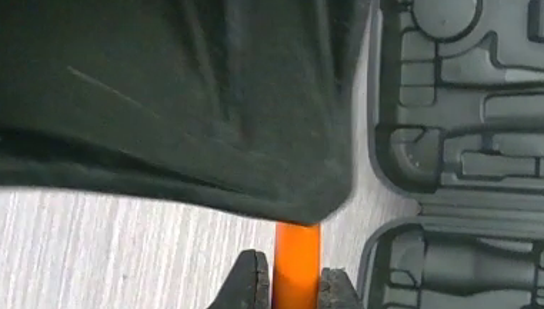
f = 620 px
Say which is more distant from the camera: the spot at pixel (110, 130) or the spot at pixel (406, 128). the spot at pixel (406, 128)
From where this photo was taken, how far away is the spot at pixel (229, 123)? 9.3 centimetres
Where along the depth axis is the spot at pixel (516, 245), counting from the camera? 31.6 centimetres
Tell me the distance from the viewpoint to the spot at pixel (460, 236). 33.6 centimetres
